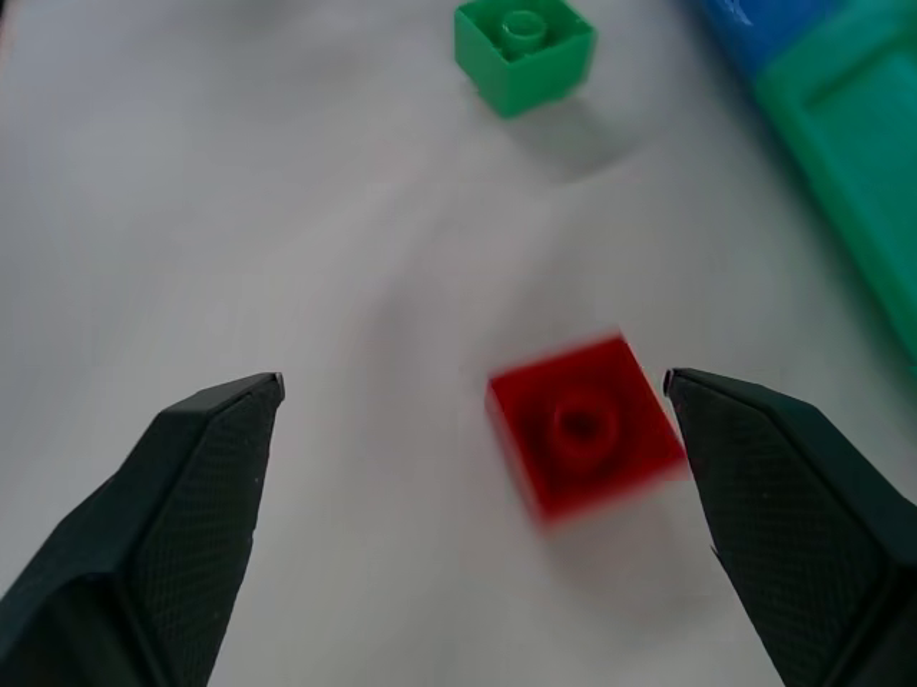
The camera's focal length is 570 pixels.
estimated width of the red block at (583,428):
36 millimeters
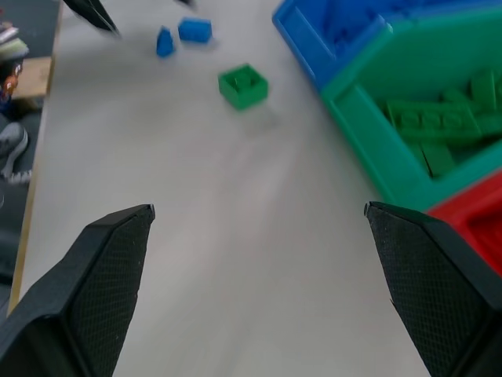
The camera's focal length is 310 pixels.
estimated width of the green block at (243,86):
38 millimeters
